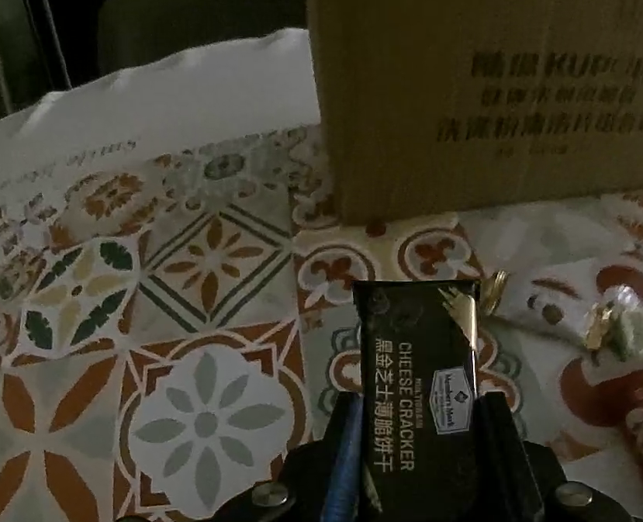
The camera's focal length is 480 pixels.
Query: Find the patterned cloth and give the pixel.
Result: x=62, y=348
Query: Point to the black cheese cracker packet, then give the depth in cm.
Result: x=423, y=406, 10.8 centimeters
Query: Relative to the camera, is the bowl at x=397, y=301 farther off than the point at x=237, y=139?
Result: I can't find the bowl in this picture.
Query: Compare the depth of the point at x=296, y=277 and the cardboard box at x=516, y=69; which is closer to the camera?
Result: the cardboard box at x=516, y=69
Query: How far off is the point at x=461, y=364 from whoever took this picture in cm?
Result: ~11.5 centimeters
